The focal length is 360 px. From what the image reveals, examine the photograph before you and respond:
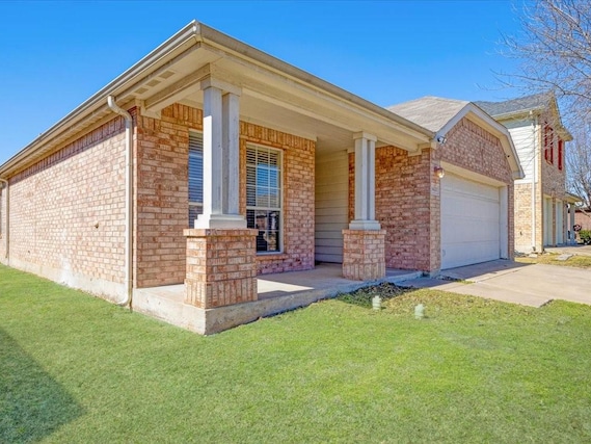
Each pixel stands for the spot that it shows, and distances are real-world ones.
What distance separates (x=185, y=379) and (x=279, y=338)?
4.01 ft

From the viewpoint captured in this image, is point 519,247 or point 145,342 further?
point 519,247

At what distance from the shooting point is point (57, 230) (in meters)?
7.82

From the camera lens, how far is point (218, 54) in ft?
13.3

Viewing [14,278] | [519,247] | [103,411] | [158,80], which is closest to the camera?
[103,411]

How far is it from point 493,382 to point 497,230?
37.2 ft

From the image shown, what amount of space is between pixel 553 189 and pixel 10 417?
77.1ft

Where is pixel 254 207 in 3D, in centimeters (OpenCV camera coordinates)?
(-85, -31, 741)

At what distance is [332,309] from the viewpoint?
5198 mm

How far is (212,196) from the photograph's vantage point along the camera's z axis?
170 inches

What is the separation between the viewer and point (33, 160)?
9.22 m

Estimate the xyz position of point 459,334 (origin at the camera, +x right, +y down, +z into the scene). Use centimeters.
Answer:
(191, 131, 425)

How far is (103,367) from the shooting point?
325cm

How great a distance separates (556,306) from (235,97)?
583cm

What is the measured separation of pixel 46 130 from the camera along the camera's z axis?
287 inches

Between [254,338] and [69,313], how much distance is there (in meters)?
3.09

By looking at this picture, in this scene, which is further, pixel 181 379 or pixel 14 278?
pixel 14 278

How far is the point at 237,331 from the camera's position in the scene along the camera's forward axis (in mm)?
4179

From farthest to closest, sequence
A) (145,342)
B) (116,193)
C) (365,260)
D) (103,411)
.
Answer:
(365,260) > (116,193) > (145,342) > (103,411)

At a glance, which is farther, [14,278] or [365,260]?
[14,278]

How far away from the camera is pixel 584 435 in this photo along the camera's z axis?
229 cm

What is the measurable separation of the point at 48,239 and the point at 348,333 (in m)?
7.86

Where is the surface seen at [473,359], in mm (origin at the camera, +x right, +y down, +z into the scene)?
(1689, 1307, 3472)
